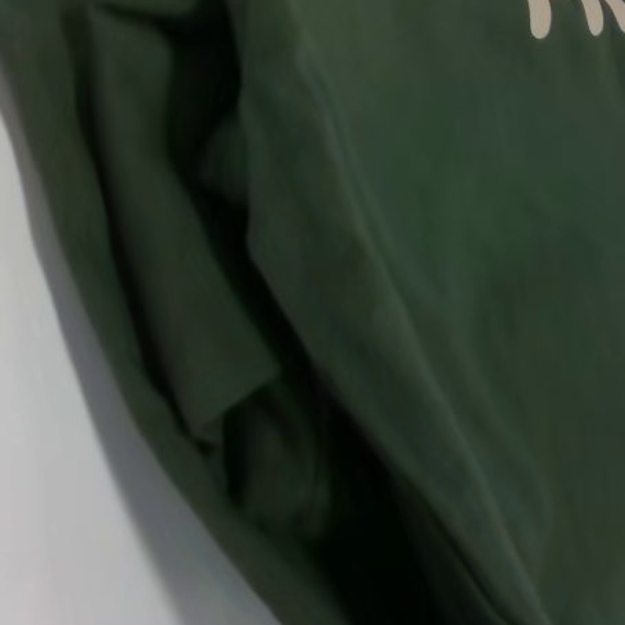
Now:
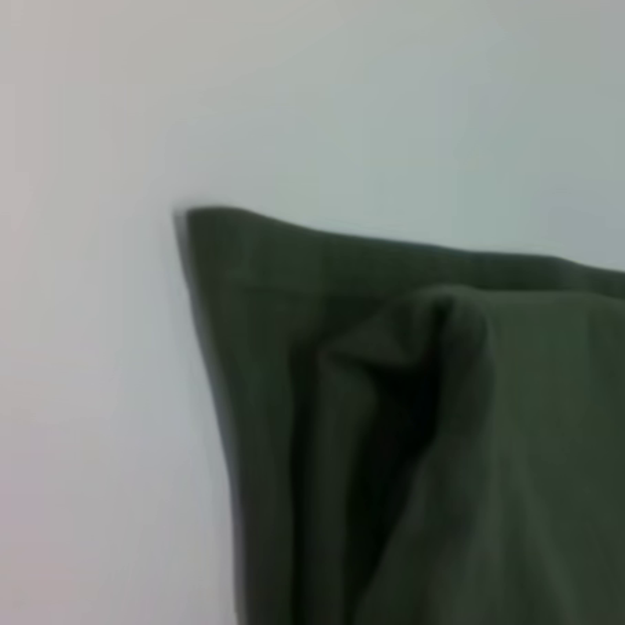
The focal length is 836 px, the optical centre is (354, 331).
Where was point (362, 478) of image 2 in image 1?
[160, 136]
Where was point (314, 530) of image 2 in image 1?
[115, 187]
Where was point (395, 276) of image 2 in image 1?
out of view
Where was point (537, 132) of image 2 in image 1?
out of view
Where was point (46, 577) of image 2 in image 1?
out of view
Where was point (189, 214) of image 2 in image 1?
out of view
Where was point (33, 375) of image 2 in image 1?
out of view
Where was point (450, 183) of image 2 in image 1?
out of view
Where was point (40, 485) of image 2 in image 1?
out of view
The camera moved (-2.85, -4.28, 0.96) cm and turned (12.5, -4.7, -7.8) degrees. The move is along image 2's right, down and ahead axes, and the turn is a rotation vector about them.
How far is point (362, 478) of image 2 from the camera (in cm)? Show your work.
Match in image 1: (160, 136)
Lens distortion: small
Corrected for the turn = (160, 136) rotated by (-12.5, 4.7, 7.8) degrees = (250, 304)
Shift in y = 304 - 478 = -174 px
Pixels from centre = 304 - 331 = -27 px
Depth = (focal length * move down - pixels from centre * move ahead) / shift = (836 * (-4.28) - (-27) * 0.96) / (-174) = (-3578.08 - (-25.92)) / (-174) = -3552.16 / (-174) = 20.4 cm
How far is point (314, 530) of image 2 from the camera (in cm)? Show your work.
Match in image 1: (115, 187)
Lens distortion: small
Corrected for the turn = (115, 187) rotated by (-12.5, 4.7, 7.8) degrees = (200, 346)
Shift in y = 346 - 530 = -184 px
Pixels from centre = 346 - 331 = 15 px
Depth = (focal length * move down - pixels from centre * move ahead) / shift = (836 * (-4.28) - 15 * 0.96) / (-184) = (-3578.08 - 14.4) / (-184) = -3592.48 / (-184) = 19.5 cm
